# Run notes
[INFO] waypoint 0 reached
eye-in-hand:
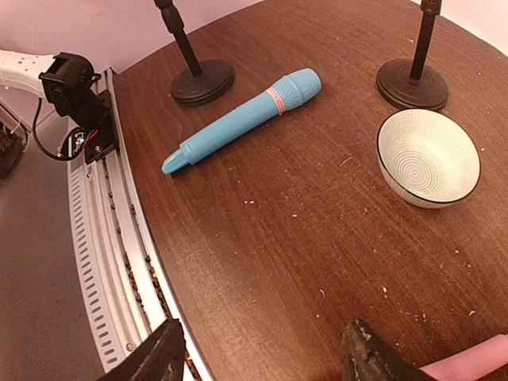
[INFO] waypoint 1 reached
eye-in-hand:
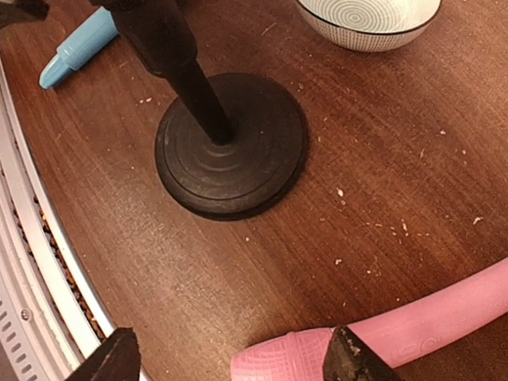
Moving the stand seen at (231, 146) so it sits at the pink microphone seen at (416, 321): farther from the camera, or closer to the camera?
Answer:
Closer
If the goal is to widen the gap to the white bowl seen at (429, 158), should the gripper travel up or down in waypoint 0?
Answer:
Down
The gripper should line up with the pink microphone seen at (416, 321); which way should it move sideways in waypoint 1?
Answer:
Right
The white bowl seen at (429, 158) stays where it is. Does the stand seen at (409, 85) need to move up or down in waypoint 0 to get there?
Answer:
Down
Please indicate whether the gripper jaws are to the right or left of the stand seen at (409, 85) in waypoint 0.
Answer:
Left
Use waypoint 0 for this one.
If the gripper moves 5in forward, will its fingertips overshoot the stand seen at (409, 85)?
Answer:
No
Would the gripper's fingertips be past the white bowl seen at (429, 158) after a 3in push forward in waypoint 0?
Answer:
No
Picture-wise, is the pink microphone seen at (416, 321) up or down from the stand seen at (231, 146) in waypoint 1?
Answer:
Down
